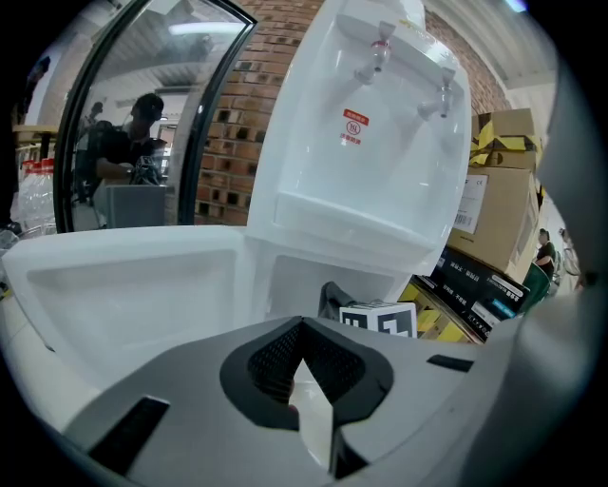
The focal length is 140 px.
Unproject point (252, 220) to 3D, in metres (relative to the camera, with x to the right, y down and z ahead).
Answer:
(-0.060, -0.024, 0.156)

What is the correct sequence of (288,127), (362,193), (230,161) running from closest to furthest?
1. (288,127)
2. (362,193)
3. (230,161)

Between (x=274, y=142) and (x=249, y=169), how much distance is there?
34.1cm

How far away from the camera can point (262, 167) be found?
136mm

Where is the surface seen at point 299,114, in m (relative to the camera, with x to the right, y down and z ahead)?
(-0.006, -0.137, 0.125)

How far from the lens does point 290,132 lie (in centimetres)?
12.7

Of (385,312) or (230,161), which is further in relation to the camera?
(230,161)

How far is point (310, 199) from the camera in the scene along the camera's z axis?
144 mm

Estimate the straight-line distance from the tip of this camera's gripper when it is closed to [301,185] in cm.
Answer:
12.8

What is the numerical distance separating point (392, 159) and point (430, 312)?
0.460 metres

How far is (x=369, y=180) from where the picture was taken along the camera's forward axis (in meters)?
0.163

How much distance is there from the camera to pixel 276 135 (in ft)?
0.410

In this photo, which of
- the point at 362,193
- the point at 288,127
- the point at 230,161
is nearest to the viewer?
the point at 288,127

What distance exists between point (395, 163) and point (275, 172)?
0.154m

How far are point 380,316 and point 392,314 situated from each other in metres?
0.015

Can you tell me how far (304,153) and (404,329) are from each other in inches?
8.74

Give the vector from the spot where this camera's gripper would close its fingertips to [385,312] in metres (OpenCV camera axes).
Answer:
(0.073, 0.019, 0.015)

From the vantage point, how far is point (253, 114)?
1.141 feet

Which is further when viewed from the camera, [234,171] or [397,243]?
[234,171]

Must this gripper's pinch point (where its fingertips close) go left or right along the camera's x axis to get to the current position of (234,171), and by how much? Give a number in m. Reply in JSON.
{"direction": "left", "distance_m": 0.236}

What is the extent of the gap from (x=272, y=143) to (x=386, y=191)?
14.9cm

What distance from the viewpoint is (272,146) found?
0.129 m

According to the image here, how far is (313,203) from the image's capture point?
0.473 ft

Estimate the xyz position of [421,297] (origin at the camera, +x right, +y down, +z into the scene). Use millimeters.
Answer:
(368, 178, 363)

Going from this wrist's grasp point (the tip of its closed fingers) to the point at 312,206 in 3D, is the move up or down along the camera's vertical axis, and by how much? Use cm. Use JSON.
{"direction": "up", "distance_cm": 8.9}

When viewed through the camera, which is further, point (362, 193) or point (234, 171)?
point (234, 171)

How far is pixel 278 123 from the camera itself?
12.1cm
